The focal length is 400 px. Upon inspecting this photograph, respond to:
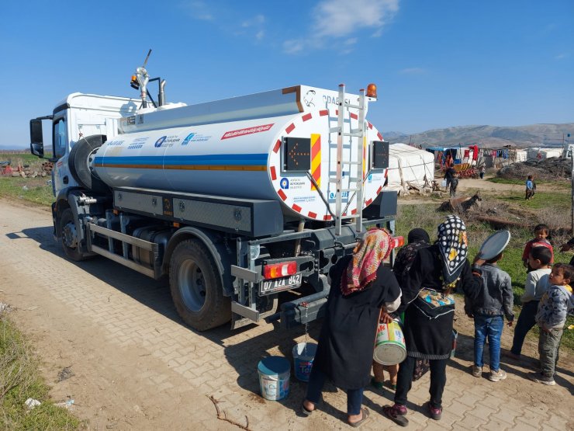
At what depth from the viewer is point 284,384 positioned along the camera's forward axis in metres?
3.67

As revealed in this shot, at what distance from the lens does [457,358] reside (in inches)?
176

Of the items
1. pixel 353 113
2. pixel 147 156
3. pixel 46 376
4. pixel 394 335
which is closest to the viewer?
pixel 394 335

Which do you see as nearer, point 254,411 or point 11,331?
point 254,411

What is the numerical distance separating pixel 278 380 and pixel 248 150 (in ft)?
7.66

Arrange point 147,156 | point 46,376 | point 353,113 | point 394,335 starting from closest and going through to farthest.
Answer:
1. point 394,335
2. point 46,376
3. point 353,113
4. point 147,156

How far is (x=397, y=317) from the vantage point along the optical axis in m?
3.54

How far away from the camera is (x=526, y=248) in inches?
208

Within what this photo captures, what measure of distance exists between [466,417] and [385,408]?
2.25ft

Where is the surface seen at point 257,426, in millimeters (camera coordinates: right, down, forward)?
(-246, 1739, 3332)

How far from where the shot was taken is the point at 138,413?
352 centimetres

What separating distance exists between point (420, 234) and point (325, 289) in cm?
127

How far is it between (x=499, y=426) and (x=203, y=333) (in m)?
3.29

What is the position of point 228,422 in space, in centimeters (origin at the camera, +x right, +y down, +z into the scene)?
(-49, 173, 339)

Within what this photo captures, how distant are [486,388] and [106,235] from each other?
19.7 feet

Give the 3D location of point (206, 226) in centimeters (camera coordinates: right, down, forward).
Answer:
(-94, 13, 471)

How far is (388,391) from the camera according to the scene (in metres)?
3.89

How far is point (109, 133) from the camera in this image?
812 centimetres

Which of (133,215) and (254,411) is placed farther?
(133,215)

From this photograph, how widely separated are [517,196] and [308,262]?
1706 cm

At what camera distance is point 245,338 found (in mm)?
4910

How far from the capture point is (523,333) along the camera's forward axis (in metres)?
4.37

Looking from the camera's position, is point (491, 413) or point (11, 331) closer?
point (491, 413)
